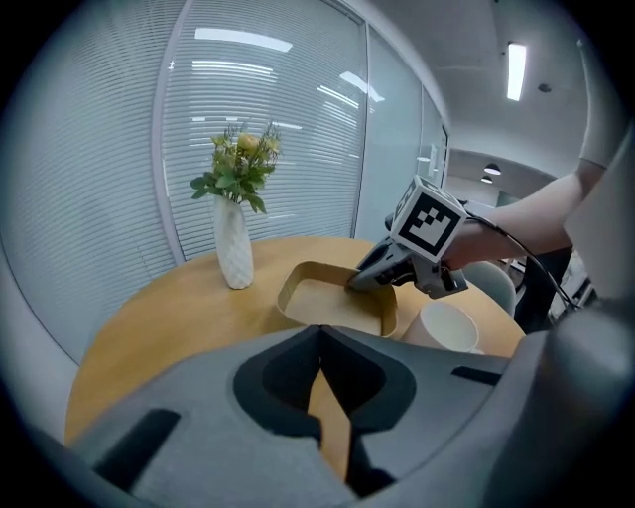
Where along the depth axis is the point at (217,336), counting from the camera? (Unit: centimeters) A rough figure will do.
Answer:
The depth is 21 cm.
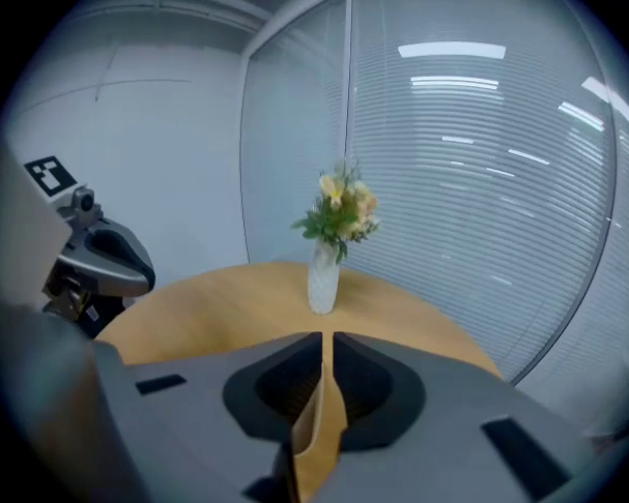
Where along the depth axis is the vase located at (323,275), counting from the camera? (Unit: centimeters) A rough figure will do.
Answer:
The depth is 34 cm.
